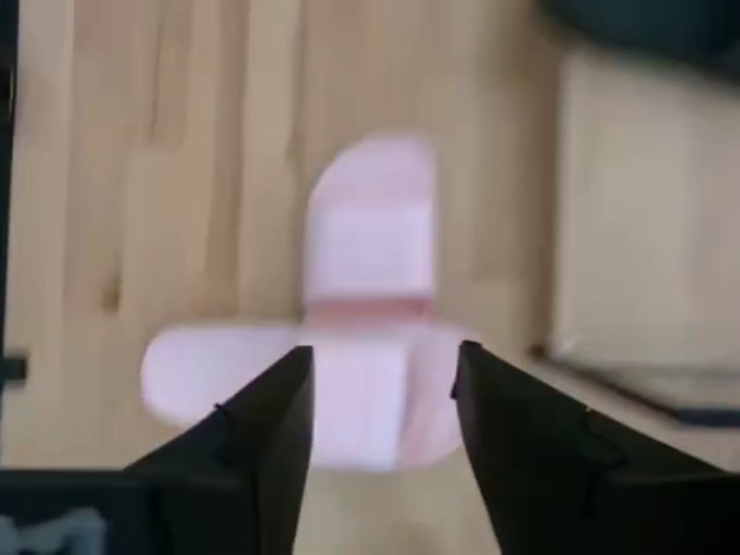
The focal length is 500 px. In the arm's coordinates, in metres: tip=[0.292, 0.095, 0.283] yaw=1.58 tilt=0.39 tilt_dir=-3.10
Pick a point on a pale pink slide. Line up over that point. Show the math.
Pale pink slide: at (386, 349)
Where the gripper would land: (355, 316)
Gap right in the image ≈ 0.019 m
Gap up in the image ≈ -0.020 m
Image right, in the arm's axes = (cos(yaw), sin(yaw)) = (cos(1.58), sin(1.58)) = (-0.009, 1.000)
Image up, in the arm's axes = (-sin(yaw), cos(yaw)) = (-1.000, -0.009)
Move = gap right × image right + gap up × image up = 0.019 × (-0.009, 1.000) + (-0.020) × (-1.000, -0.009) = (0.020, 0.019) m
New position = tip + move = (0.292, 0.095) + (0.020, 0.019) = (0.312, 0.114) m
Distance to move = √(0.020² + 0.019²) = 0.028 m
Lined up before the move (within 0.02 m)? 0.028 ≥ 0.02, so no
